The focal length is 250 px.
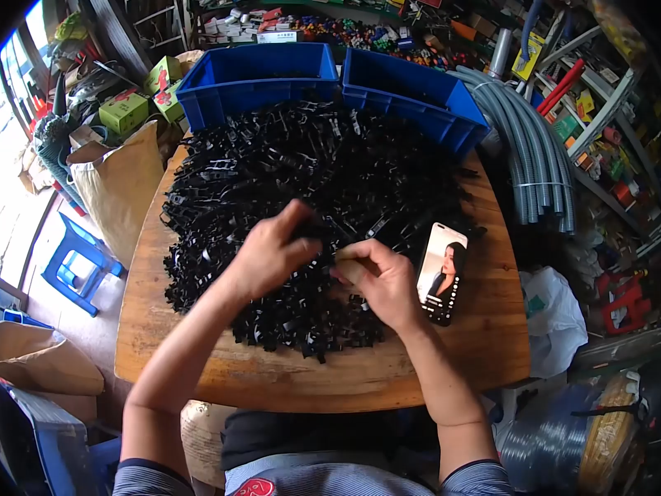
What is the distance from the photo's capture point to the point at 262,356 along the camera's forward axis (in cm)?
31.1

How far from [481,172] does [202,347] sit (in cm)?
67.6

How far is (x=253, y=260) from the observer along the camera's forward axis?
0.230 metres

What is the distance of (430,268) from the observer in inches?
14.83

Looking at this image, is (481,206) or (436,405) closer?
(436,405)

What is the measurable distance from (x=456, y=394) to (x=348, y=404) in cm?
14.6

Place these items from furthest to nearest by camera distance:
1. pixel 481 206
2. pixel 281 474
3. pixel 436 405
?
pixel 481 206, pixel 436 405, pixel 281 474

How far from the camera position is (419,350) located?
26.2cm

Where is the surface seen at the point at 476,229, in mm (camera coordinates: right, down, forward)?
(286, -39, 440)

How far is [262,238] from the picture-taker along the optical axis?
0.240 metres

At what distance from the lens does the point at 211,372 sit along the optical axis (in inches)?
11.42

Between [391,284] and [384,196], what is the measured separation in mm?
187

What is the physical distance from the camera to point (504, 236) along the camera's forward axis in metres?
0.458

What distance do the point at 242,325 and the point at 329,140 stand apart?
1.071 ft

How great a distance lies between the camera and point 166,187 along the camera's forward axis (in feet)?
1.335

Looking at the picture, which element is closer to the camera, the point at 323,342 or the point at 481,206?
the point at 323,342

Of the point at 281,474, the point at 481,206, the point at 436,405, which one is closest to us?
the point at 281,474

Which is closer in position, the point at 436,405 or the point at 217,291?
the point at 217,291

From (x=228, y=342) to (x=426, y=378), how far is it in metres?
0.269

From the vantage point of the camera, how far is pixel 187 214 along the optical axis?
0.363 m

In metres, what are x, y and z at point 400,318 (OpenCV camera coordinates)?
(0.073, 0.073, 0.250)

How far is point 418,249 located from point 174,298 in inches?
15.20

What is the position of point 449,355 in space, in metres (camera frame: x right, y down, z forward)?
(0.176, 0.157, 0.321)
